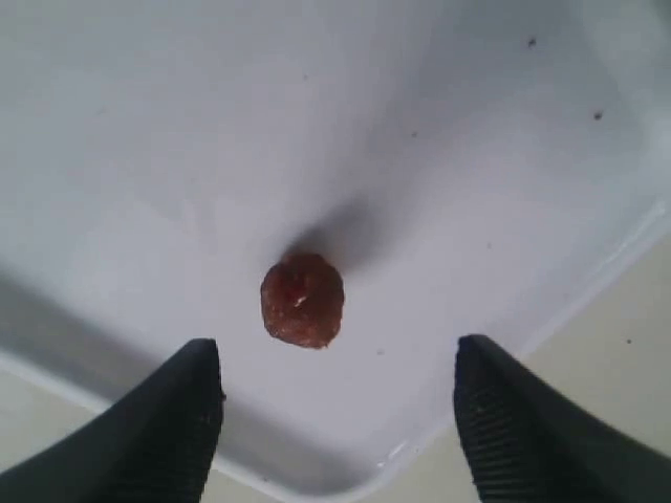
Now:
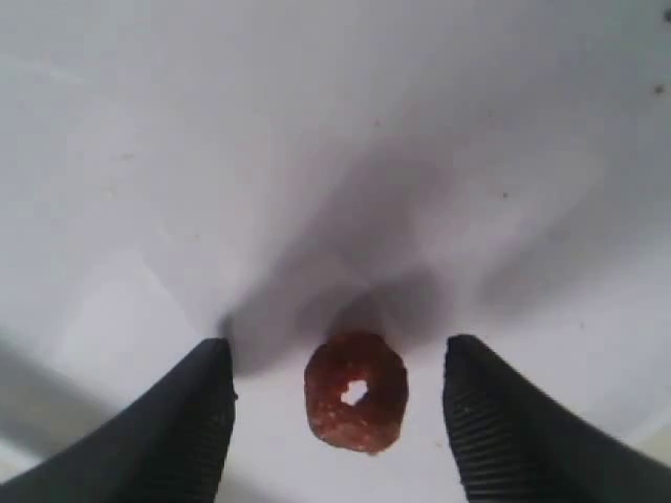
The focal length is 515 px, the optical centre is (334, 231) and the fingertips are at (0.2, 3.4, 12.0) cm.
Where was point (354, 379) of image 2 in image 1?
[299, 287]
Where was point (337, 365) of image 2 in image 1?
[285, 278]
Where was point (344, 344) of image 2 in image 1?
[291, 262]
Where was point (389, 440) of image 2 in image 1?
[330, 336]
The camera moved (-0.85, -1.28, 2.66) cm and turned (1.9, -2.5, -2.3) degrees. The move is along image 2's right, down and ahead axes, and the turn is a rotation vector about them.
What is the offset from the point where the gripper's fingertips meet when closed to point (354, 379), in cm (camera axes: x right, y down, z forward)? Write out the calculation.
In image 1: (299, 287)
Lens distortion: small
Corrected for the turn = (299, 287) rotated by (-1.9, 2.5, 2.3) degrees = (319, 303)
Parallax in y = 303 - 379 = -76 px
Pixels from centre = 303 - 231 = 72 px
Depth = (focal length * move down - pixels from centre * move ahead) / parallax = (515 * (-1.28) - 72 * 2.66) / (-76) = (-659.2 - 191.52) / (-76) = -850.72 / (-76) = 11.2 cm
Right of the camera = (x - centre x) * depth / focal length = (354 - 334) * 11.2 / 515 = 0.4 cm
Down from the camera = (y - centre y) * depth / focal length = (379 - 231) * 11.2 / 515 = 3.2 cm
From the fingertips = (right, down, depth) - fingertips = (0.4, 3.2, 11.2) - (0.2, 3.4, 12.0) = (0.2, -0.2, -0.8) cm
Between the fingers? yes
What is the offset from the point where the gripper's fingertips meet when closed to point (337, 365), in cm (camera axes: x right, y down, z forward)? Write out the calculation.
In image 1: (285, 278)
Lens distortion: small
Corrected for the turn = (285, 278) rotated by (-1.9, 2.5, 2.3) degrees = (305, 294)
Parallax in y = 294 - 365 = -71 px
Pixels from centre = 294 - 231 = 63 px
Depth = (focal length * move down - pixels from centre * move ahead) / parallax = (515 * (-1.28) - 63 * 2.66) / (-71) = (-659.2 - 167.58) / (-71) = -826.78 / (-71) = 11.6 cm
Right of the camera = (x - centre x) * depth / focal length = (337 - 334) * 11.6 / 515 = 0.1 cm
Down from the camera = (y - centre y) * depth / focal length = (365 - 231) * 11.6 / 515 = 3.0 cm
From the fingertips = (right, down, depth) - fingertips = (0.1, 3.0, 11.6) - (0.2, 3.4, 12.0) = (-0.1, -0.4, -0.4) cm
Between the fingers? yes
